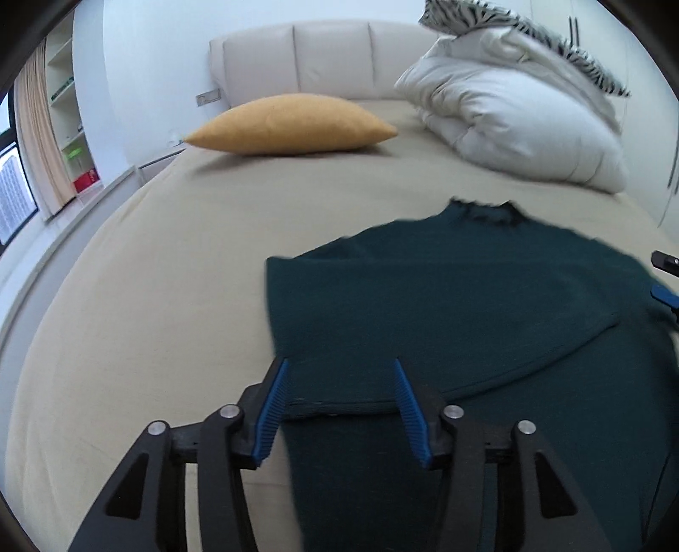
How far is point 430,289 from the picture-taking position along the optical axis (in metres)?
0.209

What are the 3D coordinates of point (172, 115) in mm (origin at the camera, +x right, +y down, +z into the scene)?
(-1253, -1313, 1280)

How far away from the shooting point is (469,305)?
0.640ft

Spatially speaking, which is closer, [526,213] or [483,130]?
[526,213]

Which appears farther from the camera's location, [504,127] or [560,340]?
[504,127]

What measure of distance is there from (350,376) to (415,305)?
78 mm

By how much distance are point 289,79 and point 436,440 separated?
1.747 m

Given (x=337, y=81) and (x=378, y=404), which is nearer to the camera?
(x=378, y=404)

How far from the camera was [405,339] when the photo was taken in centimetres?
17.7

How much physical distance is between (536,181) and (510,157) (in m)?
0.086

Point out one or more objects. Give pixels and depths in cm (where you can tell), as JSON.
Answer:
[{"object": "mustard cushion", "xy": [288, 125], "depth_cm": 43.1}, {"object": "dark teal knit sweater", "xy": [467, 306], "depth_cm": 19.4}, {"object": "padded headboard", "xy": [322, 59]}, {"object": "beige bed", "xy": [148, 297], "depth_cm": 22.2}, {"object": "zebra-print pillow", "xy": [530, 38]}, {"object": "white duvet", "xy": [517, 123], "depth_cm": 32.1}]

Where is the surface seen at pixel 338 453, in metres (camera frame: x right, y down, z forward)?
(-0.001, 0.091, 0.127)

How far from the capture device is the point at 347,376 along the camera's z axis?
16.0 centimetres

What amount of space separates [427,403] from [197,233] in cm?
32.9

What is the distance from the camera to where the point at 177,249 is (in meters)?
0.278

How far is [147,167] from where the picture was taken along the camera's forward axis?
1235mm

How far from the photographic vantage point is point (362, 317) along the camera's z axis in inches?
7.56

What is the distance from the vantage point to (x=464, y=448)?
60mm
